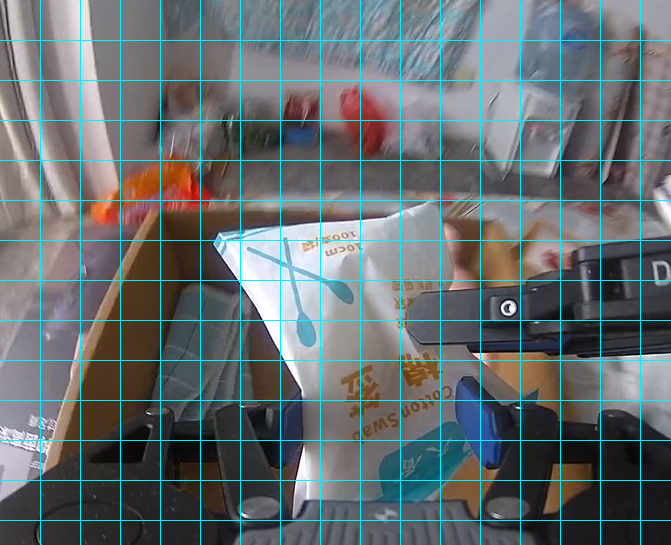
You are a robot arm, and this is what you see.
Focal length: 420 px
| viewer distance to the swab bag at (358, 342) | 14 centimetres |
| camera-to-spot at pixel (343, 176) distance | 150 centimetres |
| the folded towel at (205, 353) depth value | 33 centimetres |
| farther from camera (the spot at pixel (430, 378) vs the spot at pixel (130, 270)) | The spot at pixel (130, 270) |
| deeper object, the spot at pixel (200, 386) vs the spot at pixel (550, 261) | The spot at pixel (550, 261) |
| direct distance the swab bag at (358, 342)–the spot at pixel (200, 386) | 21 centimetres |
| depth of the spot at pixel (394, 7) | 136 centimetres |
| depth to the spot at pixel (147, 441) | 9 centimetres |
